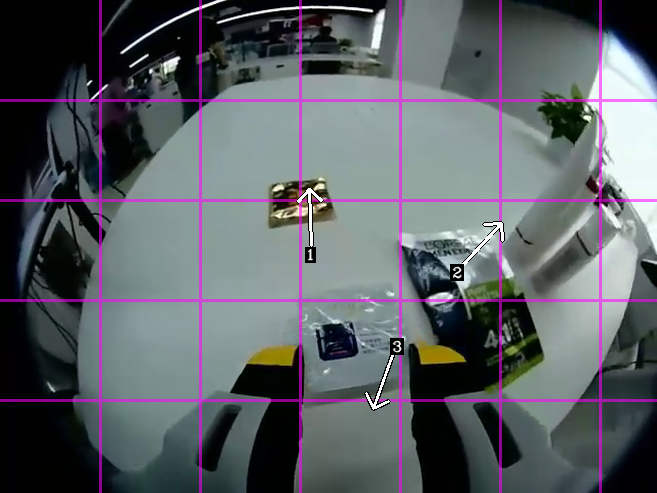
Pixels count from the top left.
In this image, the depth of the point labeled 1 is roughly 22.5 centimetres.
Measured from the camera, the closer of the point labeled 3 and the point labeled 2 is the point labeled 3.
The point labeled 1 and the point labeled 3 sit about 21.0 centimetres from each other.
